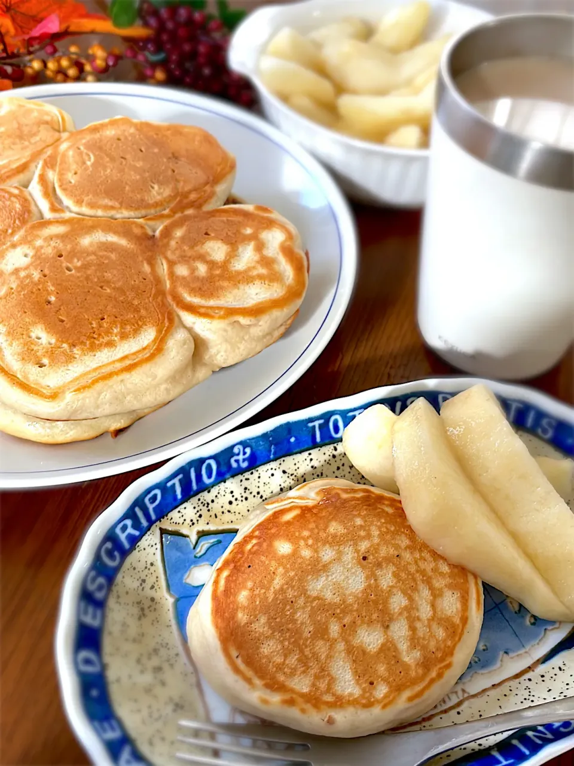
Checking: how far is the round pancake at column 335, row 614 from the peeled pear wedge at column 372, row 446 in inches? Around 2.4 inches, point to point.
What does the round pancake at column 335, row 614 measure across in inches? 3.6 inches or so.
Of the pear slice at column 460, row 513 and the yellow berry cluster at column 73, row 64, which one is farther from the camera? Probably the yellow berry cluster.
